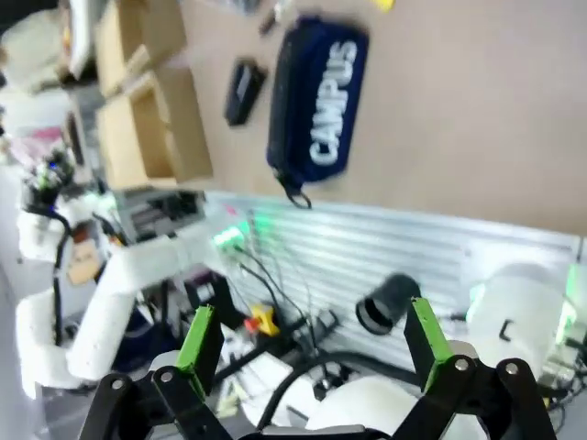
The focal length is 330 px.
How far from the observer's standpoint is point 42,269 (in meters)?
4.420

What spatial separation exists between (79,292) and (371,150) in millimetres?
5048

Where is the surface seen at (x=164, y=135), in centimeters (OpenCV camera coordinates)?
(-32.0, -23.1, 77.5)

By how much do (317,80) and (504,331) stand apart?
354 millimetres

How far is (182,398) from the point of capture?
0.280ft

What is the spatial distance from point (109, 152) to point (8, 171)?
530.5cm

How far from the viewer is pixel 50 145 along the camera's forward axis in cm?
307.2

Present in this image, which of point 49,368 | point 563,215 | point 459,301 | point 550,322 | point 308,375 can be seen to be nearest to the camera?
point 563,215

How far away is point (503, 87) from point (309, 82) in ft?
0.660

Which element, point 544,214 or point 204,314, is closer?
point 204,314

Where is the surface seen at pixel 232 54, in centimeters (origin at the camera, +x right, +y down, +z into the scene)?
(-10.3, -29.4, 51.1)

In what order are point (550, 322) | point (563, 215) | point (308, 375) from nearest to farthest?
point (563, 215) < point (550, 322) < point (308, 375)

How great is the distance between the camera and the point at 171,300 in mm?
2617

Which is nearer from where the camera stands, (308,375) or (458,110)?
(458,110)

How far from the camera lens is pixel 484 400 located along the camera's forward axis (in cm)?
8.2

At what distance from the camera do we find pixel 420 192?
36.5cm

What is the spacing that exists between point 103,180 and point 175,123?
199.7 centimetres

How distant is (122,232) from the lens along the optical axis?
2.154 meters

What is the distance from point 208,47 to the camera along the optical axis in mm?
550

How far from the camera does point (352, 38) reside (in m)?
0.320

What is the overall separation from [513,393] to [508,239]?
0.425 meters

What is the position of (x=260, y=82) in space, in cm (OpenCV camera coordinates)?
(-4.8, -22.0, 47.3)

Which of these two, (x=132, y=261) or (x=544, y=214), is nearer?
(x=544, y=214)
